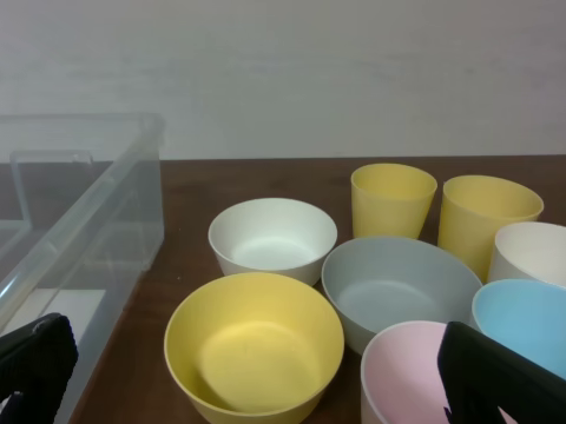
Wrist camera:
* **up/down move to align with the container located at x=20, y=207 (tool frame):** 4.4 inches down
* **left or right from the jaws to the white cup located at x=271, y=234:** right
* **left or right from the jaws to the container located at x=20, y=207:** left
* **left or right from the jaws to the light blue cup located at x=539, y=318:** right
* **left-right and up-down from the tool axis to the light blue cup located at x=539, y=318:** 7.0 inches to the right, 3.4 inches down
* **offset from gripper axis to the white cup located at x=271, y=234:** 0.8 inches to the right, 4.8 inches down
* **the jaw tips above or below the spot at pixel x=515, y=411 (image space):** above
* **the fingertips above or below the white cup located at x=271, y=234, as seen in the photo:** below
